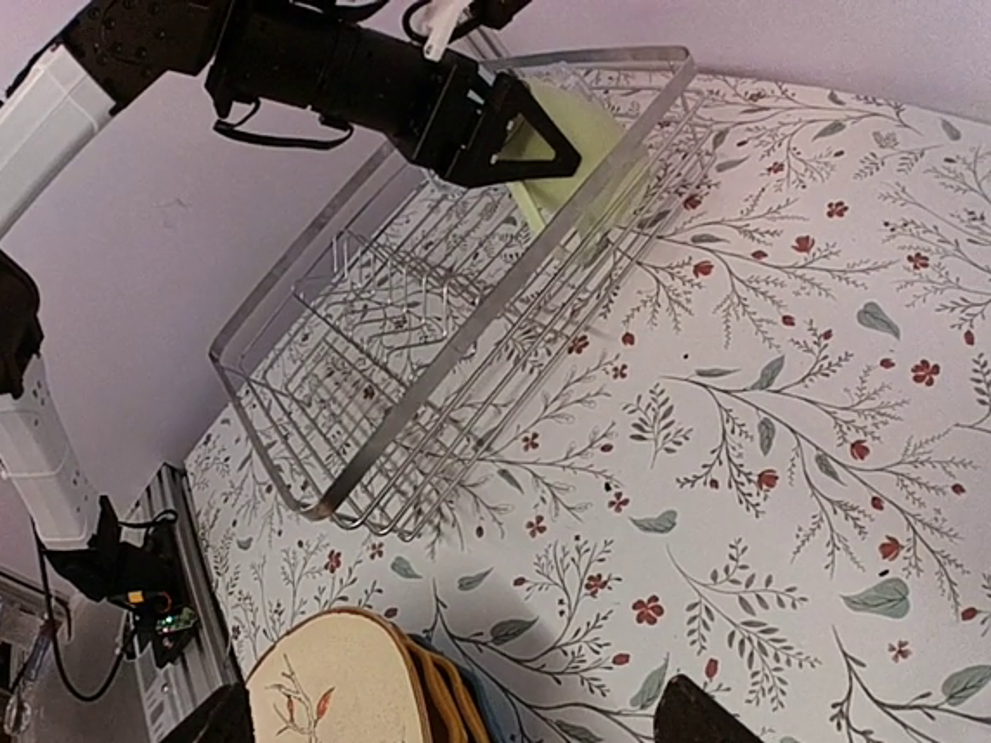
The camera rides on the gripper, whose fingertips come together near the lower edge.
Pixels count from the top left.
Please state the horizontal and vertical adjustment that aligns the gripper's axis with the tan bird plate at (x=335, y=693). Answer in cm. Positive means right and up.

(-6.4, -19.3)

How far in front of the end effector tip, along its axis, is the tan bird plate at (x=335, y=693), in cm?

15.2

